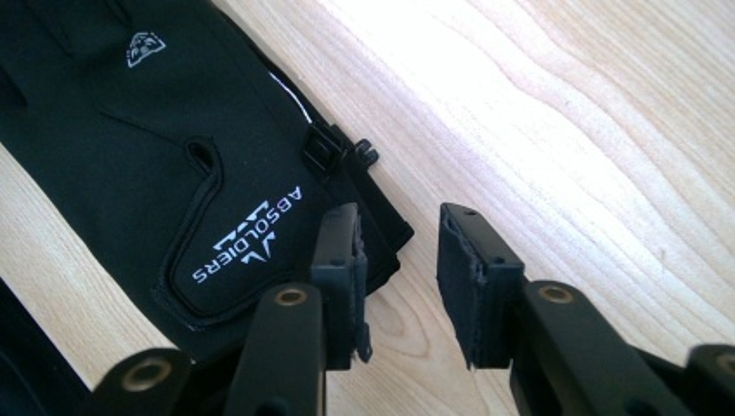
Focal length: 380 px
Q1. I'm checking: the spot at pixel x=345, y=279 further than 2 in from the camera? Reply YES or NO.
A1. YES

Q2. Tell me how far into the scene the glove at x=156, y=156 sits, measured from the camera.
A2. Approx. 13.7 cm

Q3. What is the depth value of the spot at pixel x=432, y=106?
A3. Approx. 16.5 cm

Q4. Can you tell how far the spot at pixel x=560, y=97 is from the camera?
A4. Approx. 16.4 cm

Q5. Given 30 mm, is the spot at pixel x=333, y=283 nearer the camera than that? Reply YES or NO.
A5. NO

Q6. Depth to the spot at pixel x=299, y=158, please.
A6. Approx. 14.0 cm

